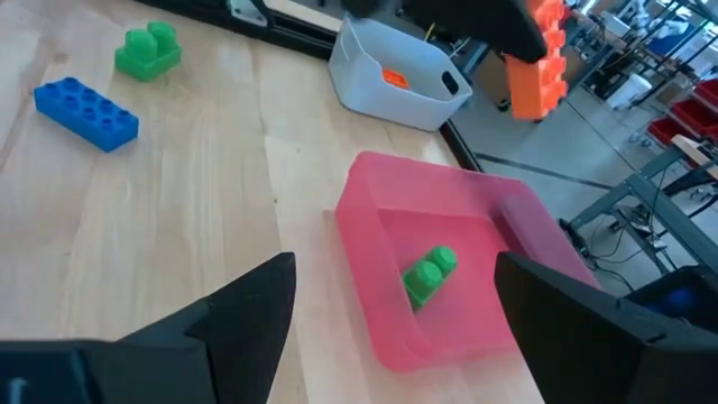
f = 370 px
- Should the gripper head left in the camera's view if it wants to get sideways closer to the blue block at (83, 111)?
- Yes
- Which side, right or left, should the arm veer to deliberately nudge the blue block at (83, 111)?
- Left
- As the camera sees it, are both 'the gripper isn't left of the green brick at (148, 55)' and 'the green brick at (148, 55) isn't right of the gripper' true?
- Yes
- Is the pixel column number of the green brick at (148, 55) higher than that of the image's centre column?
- No
